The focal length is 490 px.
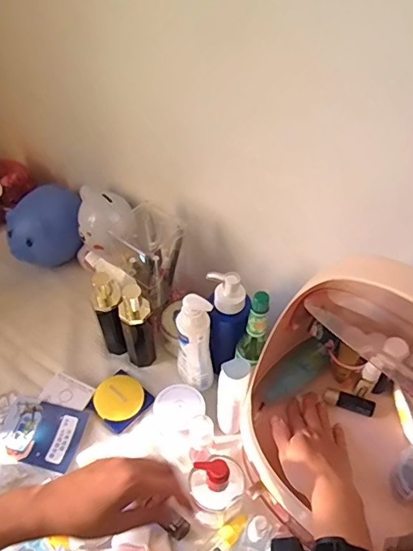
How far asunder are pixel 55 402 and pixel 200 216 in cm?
37.2

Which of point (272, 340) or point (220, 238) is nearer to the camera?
point (272, 340)

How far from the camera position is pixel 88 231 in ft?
2.824

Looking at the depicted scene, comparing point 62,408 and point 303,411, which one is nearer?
point 303,411

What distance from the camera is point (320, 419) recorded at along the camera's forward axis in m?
0.600

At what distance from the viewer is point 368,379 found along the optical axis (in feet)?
1.959

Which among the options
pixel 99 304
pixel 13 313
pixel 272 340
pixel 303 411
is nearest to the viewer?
pixel 272 340

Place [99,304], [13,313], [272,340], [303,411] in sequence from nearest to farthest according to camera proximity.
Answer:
[272,340] → [303,411] → [99,304] → [13,313]

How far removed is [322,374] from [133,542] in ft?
1.101

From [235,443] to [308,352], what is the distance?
184 mm

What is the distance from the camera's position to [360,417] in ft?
1.996

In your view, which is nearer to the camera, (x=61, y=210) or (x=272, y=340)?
(x=272, y=340)

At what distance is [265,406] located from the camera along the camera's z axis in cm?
62.2

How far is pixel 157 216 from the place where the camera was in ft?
2.544

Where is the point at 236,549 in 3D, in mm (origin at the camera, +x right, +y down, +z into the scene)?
(41, 365, 614)

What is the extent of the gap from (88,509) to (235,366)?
0.285 meters

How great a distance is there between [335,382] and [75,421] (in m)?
0.392

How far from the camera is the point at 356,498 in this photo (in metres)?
0.471

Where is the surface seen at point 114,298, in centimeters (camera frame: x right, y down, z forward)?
(-13.9, 3.6, 72.6)

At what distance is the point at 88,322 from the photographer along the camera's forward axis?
0.842 m

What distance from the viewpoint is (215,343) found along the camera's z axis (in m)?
0.703

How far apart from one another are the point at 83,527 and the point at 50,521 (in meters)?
0.029

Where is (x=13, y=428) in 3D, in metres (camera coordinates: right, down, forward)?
(-0.298, 0.237, 0.725)
